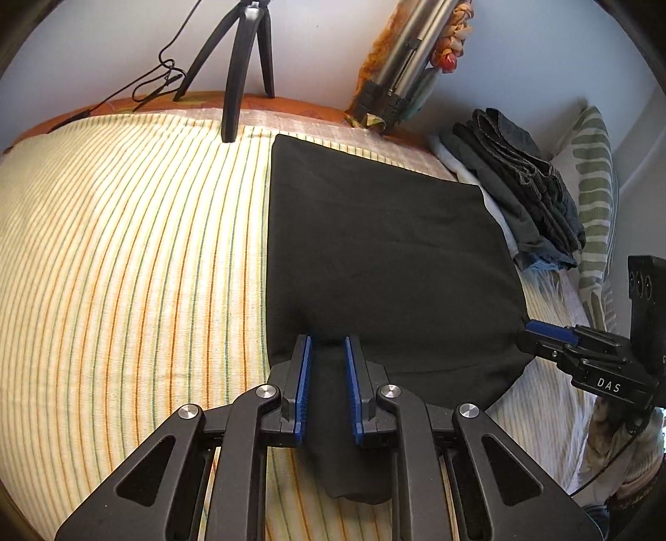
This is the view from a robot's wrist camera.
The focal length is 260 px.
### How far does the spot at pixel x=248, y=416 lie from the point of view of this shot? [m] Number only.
0.06

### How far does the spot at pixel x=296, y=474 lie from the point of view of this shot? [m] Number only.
0.09

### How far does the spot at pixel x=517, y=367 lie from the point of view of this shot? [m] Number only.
0.15

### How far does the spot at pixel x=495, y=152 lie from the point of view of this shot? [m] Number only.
0.27

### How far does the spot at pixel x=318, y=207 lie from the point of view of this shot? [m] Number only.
0.16

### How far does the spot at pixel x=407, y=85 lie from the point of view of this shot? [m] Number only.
0.24

